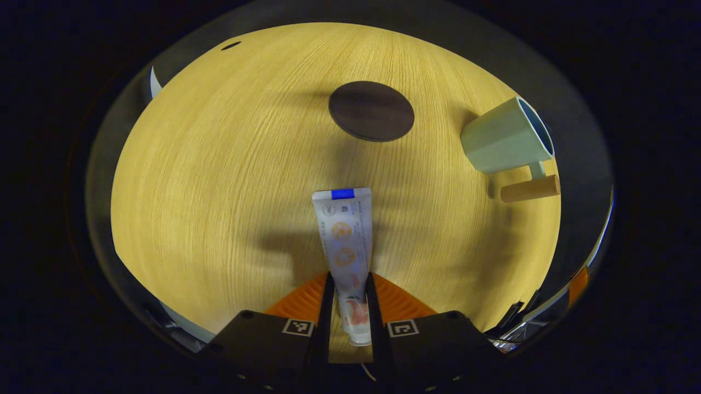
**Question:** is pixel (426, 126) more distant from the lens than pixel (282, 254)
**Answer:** yes

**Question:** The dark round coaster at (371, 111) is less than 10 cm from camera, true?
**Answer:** no

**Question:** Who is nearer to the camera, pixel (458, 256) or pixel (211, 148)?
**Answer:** pixel (211, 148)

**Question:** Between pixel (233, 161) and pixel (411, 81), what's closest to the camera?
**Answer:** pixel (233, 161)

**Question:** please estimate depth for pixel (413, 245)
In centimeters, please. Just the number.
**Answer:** 16.0

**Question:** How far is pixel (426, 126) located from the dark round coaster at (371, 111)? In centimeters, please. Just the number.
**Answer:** 6.8

